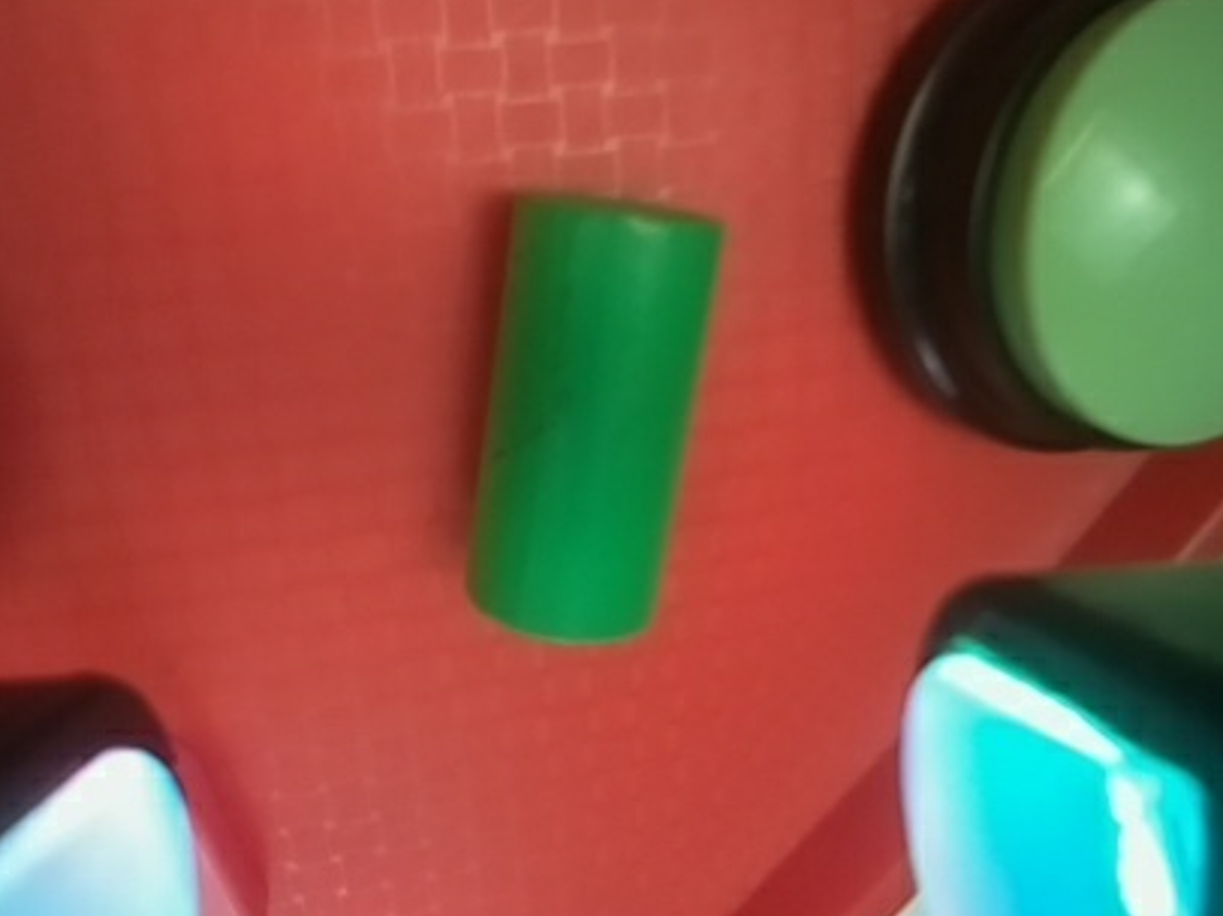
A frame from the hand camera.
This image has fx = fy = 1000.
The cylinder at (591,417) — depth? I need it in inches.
About 5.2 inches
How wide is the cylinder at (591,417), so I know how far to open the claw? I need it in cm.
About 2.8 centimetres
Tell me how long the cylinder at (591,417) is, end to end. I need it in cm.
About 6.1 centimetres
